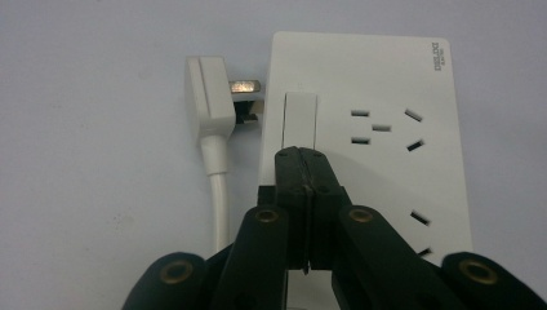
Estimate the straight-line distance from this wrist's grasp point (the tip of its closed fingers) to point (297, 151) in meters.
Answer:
0.02

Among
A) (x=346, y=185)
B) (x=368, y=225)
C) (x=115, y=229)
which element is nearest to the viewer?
(x=368, y=225)

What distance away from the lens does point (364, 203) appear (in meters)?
0.11

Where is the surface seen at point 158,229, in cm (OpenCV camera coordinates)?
(-5.6, 3.6, 13.6)

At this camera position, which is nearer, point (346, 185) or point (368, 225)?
point (368, 225)

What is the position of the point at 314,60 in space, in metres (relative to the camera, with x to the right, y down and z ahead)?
(0.019, -0.044, 0.128)

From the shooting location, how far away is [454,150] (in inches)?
4.59

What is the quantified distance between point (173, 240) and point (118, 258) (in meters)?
0.03

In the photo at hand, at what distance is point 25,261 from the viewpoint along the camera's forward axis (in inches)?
5.27

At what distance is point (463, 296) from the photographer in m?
0.05

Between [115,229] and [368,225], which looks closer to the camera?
[368,225]

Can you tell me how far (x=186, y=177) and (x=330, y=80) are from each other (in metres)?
0.09

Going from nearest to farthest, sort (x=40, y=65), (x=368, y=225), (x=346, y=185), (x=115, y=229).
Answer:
(x=368, y=225) → (x=346, y=185) → (x=115, y=229) → (x=40, y=65)

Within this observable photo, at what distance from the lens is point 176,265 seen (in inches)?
2.28

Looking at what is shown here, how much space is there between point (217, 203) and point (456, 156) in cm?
10.2

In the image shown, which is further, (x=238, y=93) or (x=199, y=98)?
(x=238, y=93)

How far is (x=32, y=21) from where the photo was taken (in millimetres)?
172

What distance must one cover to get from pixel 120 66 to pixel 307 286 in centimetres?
15.5

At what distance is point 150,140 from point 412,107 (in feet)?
0.42

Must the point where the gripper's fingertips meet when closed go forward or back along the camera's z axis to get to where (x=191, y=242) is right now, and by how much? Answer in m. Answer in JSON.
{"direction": "forward", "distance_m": 0.022}

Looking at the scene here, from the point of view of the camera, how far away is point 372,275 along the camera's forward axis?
0.05 meters

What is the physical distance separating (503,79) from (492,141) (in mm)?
37

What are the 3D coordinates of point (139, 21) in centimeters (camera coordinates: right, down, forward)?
(-8.1, -8.2, 16.9)

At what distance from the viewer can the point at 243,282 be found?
5.1cm

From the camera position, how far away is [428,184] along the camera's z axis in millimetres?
113

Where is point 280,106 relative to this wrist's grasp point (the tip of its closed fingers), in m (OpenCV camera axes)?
(-0.005, -0.030, 0.011)

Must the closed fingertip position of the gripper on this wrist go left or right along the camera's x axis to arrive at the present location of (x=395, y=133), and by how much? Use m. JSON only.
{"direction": "right", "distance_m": 0.043}
